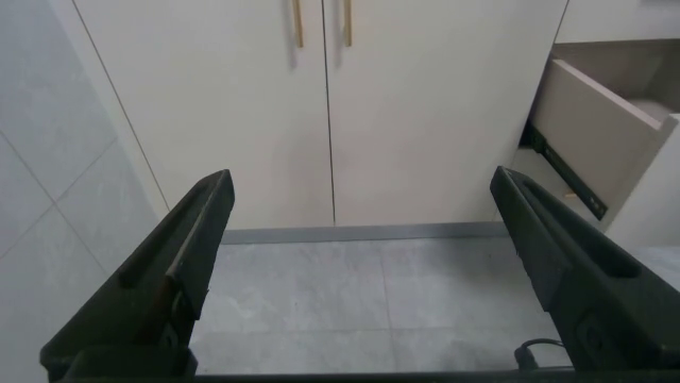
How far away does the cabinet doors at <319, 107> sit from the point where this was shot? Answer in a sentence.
The camera is separated from the cabinet doors at <319, 107> by 702 millimetres.
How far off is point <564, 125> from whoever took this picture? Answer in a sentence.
As far as I can tell, point <564, 125> is 633 millimetres from the camera.
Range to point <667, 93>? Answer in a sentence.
Measured from the camera, point <667, 93> is 710 millimetres away.
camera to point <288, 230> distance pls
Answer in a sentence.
In camera coordinates, point <288, 230> has a depth of 1033 millimetres.
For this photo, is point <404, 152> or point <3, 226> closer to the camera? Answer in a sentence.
For point <404, 152> versus point <3, 226>, closer to the camera is point <3, 226>.
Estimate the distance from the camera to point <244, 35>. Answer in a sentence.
Measured from the camera, point <244, 35> is 605 millimetres away.
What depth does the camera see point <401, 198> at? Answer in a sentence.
In this image, the depth of point <401, 198> is roughly 873 millimetres.
